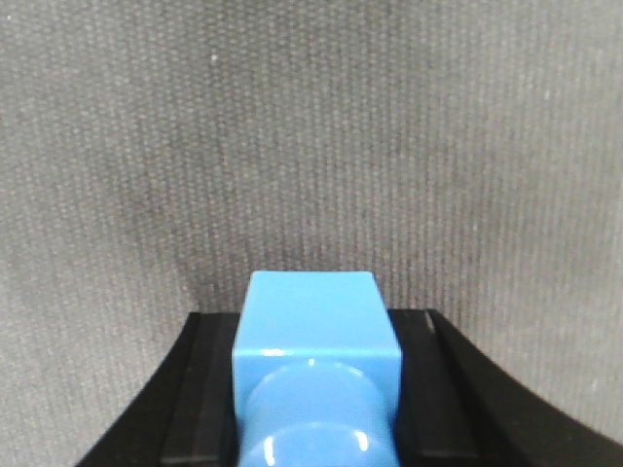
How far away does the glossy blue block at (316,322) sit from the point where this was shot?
about 3.5 inches
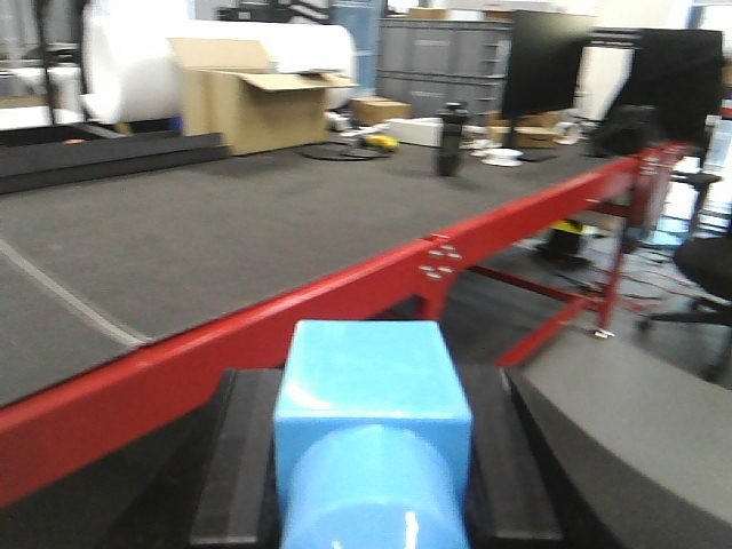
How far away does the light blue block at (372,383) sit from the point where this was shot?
about 3.9 inches
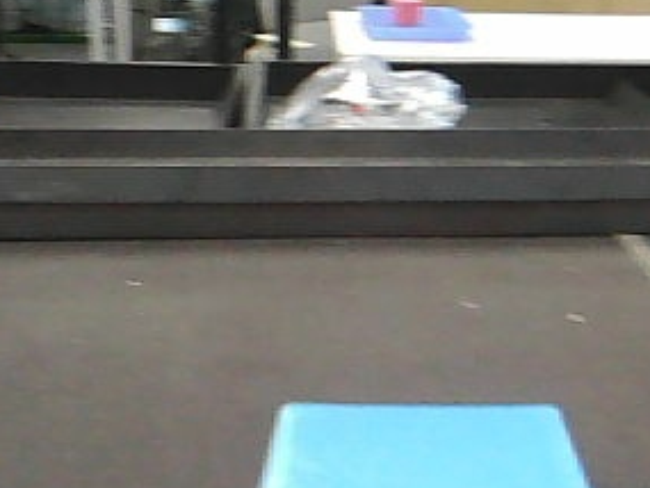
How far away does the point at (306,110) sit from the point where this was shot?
about 68.4 inches
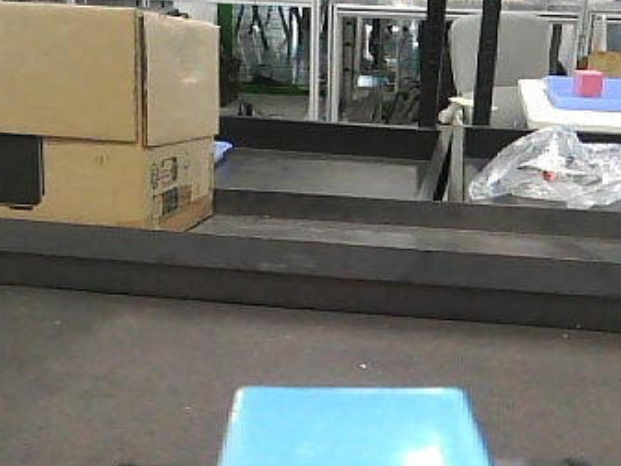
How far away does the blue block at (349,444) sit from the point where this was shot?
about 4.0 inches
